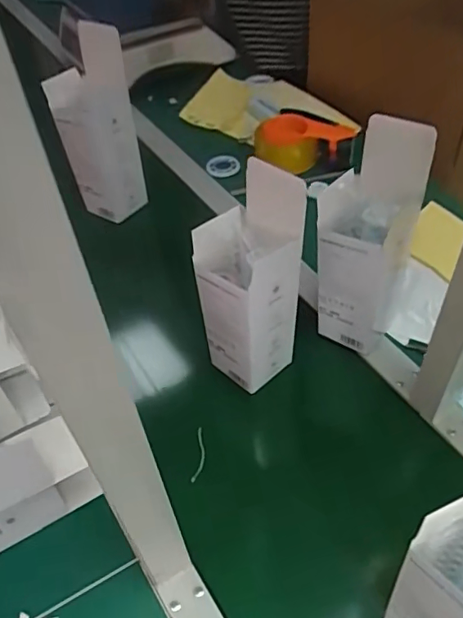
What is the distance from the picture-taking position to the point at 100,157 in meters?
0.843

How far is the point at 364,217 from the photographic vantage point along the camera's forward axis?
59.2cm

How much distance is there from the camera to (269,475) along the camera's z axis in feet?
3.025

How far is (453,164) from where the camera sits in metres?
0.947

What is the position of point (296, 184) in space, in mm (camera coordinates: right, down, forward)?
(58, -105, 497)

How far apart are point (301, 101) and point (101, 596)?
3.081 feet

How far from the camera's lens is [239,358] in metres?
0.605

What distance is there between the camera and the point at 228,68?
1.231 metres

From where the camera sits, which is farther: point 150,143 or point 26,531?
point 150,143

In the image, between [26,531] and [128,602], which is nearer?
[128,602]

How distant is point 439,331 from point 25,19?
1184mm

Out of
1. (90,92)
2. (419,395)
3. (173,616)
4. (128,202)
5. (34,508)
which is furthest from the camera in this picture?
(128,202)

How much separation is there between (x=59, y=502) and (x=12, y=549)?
68 millimetres

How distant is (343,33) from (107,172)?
0.573 m

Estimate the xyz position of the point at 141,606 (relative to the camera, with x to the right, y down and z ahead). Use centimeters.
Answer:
(-8.5, 27.7, 45.8)

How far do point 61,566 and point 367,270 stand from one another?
437 mm

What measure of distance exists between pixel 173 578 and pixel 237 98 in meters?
0.923

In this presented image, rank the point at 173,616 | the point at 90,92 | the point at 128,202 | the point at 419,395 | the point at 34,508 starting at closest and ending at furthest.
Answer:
the point at 173,616 → the point at 34,508 → the point at 419,395 → the point at 90,92 → the point at 128,202

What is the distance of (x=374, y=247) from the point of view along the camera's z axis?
0.562 m

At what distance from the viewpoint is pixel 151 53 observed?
1153 mm

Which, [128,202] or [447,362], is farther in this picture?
[128,202]

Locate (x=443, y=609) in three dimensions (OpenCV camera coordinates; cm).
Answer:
(14.8, 20.8, 33.7)

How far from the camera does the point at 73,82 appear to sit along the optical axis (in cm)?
80.7
